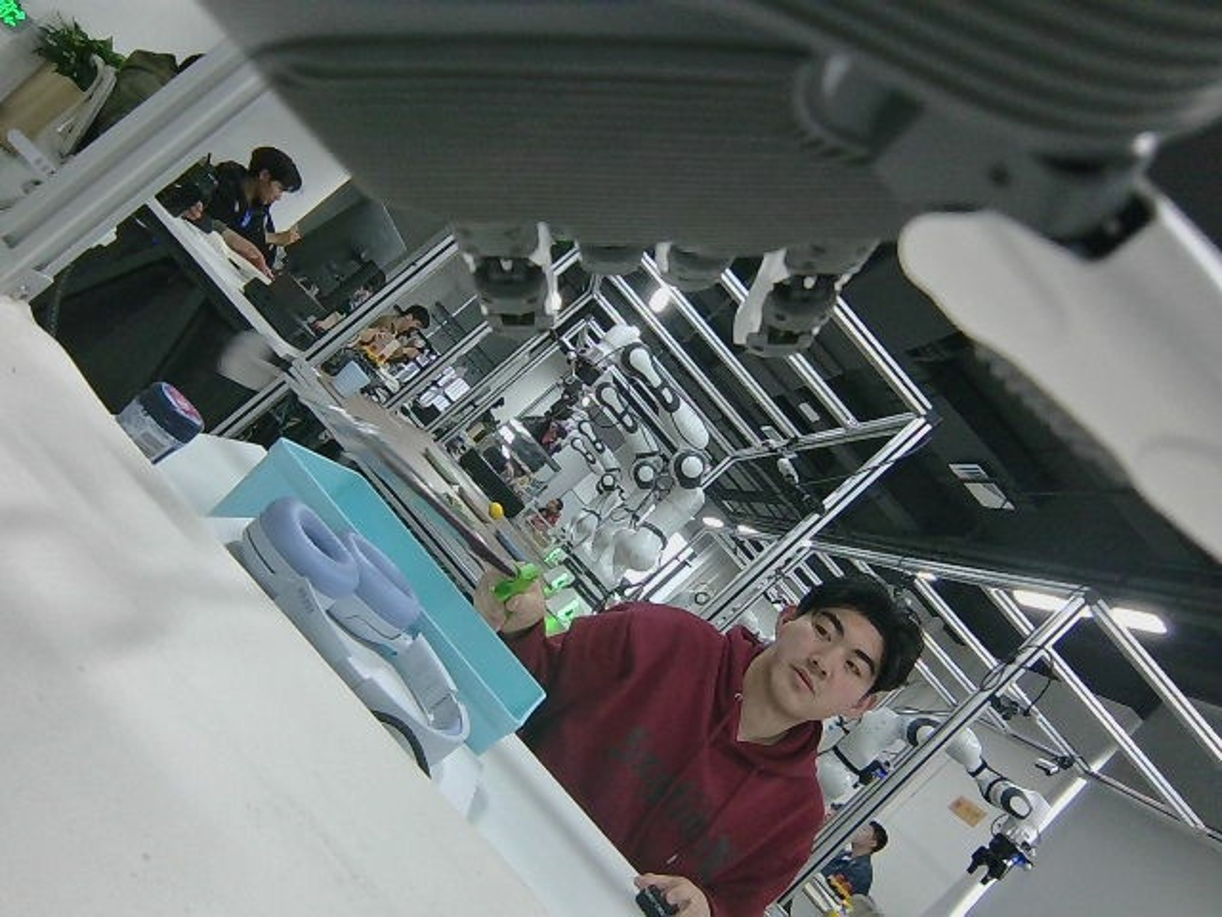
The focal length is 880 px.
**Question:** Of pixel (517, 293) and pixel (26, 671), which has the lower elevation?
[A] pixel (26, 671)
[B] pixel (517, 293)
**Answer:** [A]

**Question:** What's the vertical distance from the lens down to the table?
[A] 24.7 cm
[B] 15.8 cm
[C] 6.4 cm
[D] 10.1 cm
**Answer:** [B]

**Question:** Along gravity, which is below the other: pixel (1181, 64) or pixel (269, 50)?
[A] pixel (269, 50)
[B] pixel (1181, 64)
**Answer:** [A]

